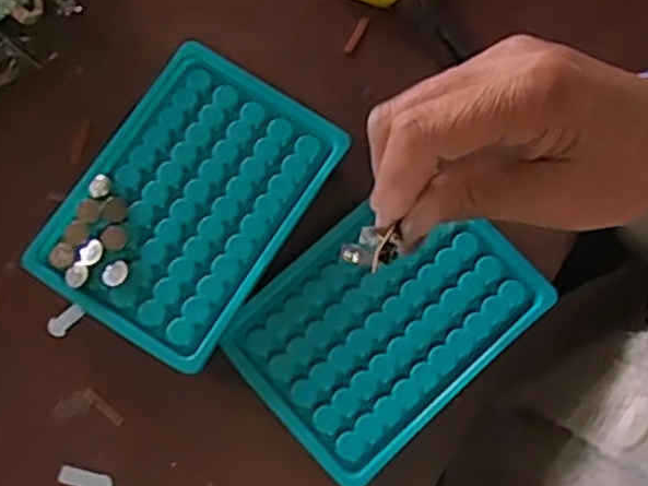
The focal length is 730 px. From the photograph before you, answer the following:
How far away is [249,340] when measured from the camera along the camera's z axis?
34.4 centimetres

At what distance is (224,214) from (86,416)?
0.367ft

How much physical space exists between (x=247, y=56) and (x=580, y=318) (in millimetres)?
246

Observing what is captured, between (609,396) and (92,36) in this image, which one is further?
(92,36)

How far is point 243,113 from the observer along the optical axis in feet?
1.16

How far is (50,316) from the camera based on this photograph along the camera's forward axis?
354 millimetres

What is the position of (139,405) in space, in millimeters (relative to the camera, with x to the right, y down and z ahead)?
(-85, 75, 341)

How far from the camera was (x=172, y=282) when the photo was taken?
33.7 centimetres

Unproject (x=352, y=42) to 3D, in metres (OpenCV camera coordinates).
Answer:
(0.015, -0.106, 0.385)

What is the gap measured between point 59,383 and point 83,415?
0.062ft

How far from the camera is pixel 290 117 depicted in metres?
0.35

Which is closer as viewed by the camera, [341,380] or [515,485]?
[341,380]

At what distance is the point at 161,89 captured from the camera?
35.8 centimetres

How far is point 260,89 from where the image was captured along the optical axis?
35.5cm

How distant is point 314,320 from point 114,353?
9.5 centimetres

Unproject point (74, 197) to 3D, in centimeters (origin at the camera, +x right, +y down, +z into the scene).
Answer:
(-11.6, -2.1, 34.4)

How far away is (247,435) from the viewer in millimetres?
338

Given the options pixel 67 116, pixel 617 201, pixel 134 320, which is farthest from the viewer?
pixel 67 116

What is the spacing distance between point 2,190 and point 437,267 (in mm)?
220

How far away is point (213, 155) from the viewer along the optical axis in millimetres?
350

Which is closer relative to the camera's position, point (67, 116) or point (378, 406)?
point (378, 406)

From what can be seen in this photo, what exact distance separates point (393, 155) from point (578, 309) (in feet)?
0.79

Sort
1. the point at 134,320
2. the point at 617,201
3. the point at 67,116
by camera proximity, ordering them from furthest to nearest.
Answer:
the point at 67,116
the point at 134,320
the point at 617,201
